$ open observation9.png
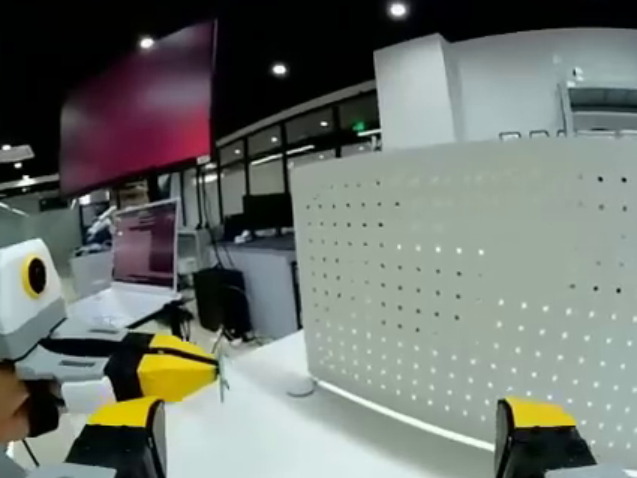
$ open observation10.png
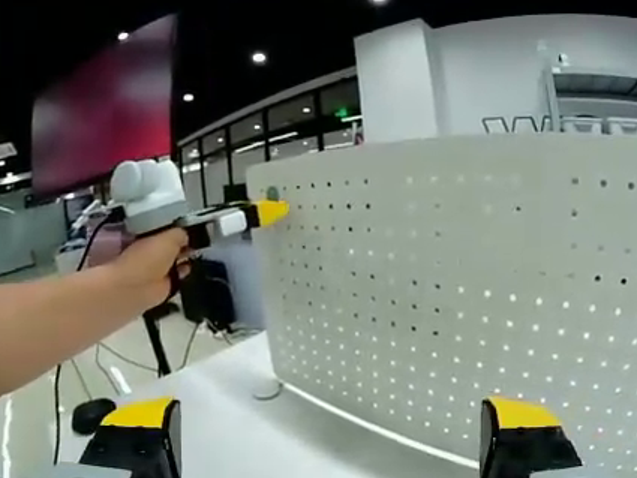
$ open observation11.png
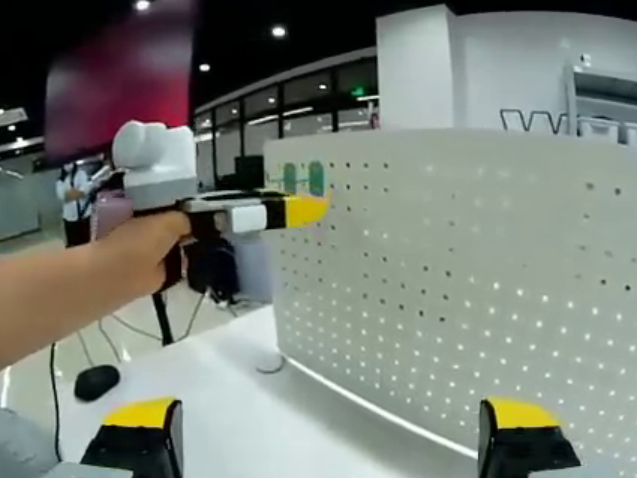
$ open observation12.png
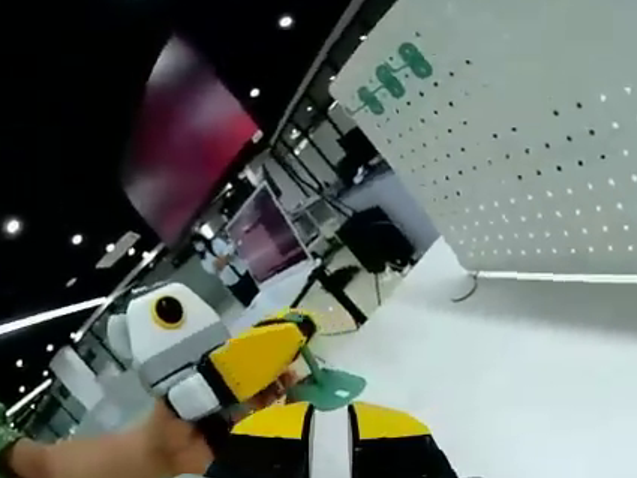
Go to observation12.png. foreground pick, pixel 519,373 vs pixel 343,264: Pixel 519,373.
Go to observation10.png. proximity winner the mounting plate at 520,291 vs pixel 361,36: The mounting plate at 520,291.
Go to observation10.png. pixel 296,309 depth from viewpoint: 44.5 centimeters.
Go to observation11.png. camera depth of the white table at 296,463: 31.3 centimeters.
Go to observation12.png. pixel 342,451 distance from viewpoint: 34.8 centimeters.
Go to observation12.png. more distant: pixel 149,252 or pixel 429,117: Pixel 149,252.
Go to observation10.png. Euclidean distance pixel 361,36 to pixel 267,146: 242.5 centimeters.
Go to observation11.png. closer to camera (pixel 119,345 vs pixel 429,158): Pixel 429,158.
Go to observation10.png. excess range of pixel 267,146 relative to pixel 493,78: 250.0 centimeters.
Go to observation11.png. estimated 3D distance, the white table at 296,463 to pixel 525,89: 280.6 centimeters.
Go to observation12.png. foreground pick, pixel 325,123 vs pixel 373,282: Pixel 373,282.
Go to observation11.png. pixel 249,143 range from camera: 505.2 centimeters.
